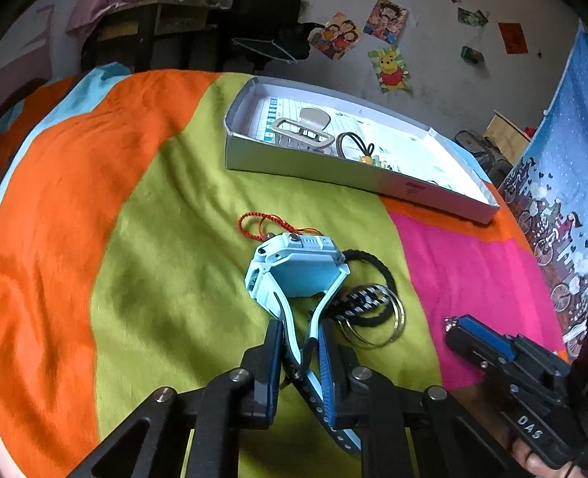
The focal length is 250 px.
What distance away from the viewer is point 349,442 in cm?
7.5

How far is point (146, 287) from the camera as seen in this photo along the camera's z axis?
10.2cm

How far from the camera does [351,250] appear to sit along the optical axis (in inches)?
7.10

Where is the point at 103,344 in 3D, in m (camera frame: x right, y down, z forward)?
(-0.086, 0.044, 0.080)

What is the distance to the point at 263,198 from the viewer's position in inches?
7.77

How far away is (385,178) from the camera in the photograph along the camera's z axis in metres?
0.220

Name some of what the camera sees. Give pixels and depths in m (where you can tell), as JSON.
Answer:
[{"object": "black braided band", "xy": [380, 267]}, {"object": "light blue watch", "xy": [296, 269], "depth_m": 0.128}, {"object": "charm", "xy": [353, 145]}, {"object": "blue curtain", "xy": [578, 151]}, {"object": "white open box", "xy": [323, 168], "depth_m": 0.214}, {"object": "red cord", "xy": [251, 224]}]

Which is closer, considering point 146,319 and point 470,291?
point 146,319

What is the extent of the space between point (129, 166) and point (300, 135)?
0.156 meters

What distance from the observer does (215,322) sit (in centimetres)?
11.5

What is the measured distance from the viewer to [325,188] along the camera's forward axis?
0.222 m

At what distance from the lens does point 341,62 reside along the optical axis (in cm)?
155.4

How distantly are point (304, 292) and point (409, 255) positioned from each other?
0.368ft

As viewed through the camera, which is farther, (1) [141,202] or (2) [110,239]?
(1) [141,202]

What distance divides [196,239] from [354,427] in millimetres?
126

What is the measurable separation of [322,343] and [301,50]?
1.561 metres

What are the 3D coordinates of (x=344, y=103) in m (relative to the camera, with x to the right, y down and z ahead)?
(0.087, -0.243, 0.390)

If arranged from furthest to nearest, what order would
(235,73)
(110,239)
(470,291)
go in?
(235,73), (470,291), (110,239)
